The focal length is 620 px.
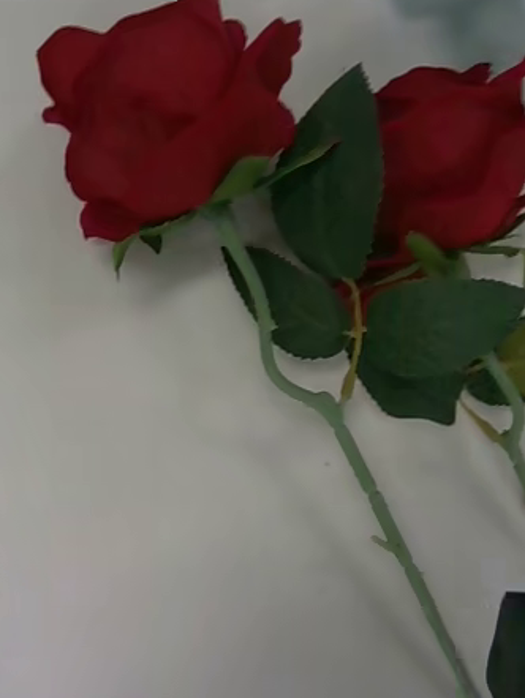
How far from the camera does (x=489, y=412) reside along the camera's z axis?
0.267 metres

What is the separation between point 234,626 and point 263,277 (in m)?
0.137

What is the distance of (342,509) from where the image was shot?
0.836 feet

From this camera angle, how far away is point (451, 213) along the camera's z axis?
19.8cm

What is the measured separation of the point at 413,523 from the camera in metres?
0.263

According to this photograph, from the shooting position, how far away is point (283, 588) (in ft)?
0.825

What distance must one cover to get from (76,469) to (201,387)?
55mm

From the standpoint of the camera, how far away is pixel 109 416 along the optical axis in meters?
0.230

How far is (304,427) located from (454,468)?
0.068 metres

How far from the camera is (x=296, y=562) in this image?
0.252 meters

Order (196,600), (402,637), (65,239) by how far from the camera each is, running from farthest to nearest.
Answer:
(402,637), (196,600), (65,239)

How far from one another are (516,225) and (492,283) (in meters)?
0.036

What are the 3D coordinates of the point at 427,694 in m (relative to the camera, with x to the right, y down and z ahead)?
(0.068, 0.143, 0.270)

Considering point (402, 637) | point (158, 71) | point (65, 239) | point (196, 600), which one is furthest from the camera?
point (402, 637)

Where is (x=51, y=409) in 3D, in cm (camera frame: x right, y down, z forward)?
(-7.7, 2.2, 22.4)

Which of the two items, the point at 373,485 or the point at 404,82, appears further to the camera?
the point at 373,485

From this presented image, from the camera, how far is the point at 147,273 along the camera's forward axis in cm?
22.9

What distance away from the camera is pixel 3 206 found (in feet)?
0.703

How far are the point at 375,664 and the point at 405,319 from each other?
0.148 meters

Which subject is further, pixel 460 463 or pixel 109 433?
pixel 460 463

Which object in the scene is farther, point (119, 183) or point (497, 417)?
point (497, 417)

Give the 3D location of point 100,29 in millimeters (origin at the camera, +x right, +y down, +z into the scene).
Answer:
(-60, -119, 217)

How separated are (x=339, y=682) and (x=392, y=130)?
0.215 m
